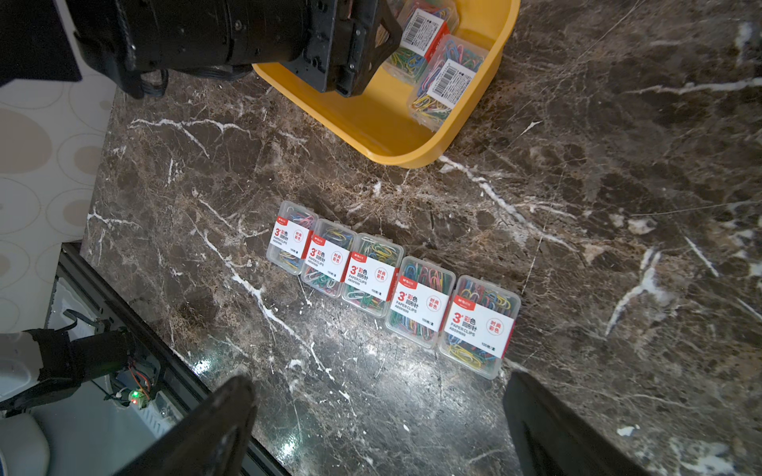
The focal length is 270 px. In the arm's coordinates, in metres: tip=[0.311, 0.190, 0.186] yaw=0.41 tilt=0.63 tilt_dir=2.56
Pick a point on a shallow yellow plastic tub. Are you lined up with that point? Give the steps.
Shallow yellow plastic tub: pixel (369, 119)
Going straight down, the gripper lands at: (445, 308)
Offset right in the picture ≈ -0.082 m
Offset up in the picture ≈ 0.178 m
Picture right, in the arm's axes = (cos(yaw), sin(yaw)) = (cos(0.41), sin(0.41)) = (0.917, 0.399)
Picture up, in the arm's axes = (-sin(yaw), cos(yaw)) = (-0.399, 0.917)
Move = offset right * picture right + offset up * picture up = -0.082 * (0.917, 0.399) + 0.178 * (-0.399, 0.917) = (-0.146, 0.131) m
Target = tip + move = (0.311, 0.190) + (-0.146, 0.131) = (0.165, 0.321) m
Distance to move = sqrt((-0.146)^2 + 0.131^2) = 0.196 m
Lined up (within 0.02 m)? 0.196 >= 0.02, so no
